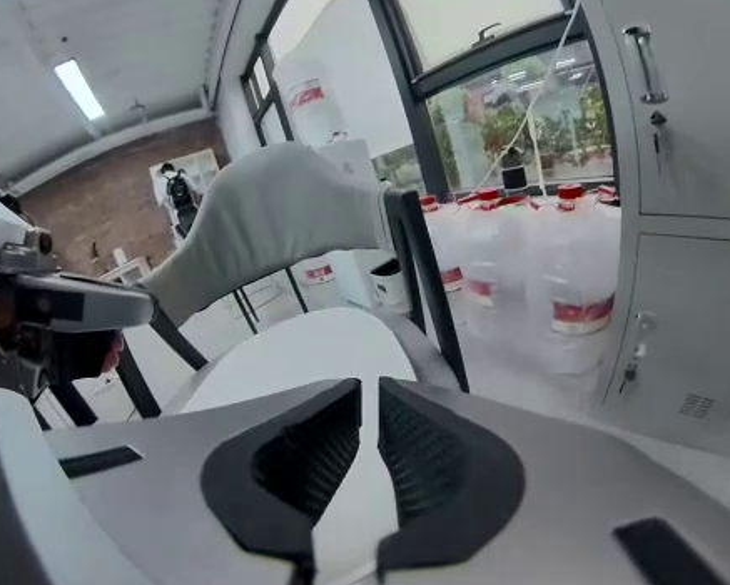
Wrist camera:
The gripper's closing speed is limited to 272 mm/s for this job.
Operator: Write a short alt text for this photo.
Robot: A wide-angle view past a black-padded gripper shows a grey chair in a room with bottles by a window.
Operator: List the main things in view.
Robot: Gripper, chair, plastic bottles, metal cabinet, windows, person, ceiling light, brick wall
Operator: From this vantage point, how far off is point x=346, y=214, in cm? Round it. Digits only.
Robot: 46
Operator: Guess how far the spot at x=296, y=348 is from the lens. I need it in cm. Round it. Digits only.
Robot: 42
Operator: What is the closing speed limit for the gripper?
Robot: 272 mm/s
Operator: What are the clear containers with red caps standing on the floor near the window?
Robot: Large plastic water bottles
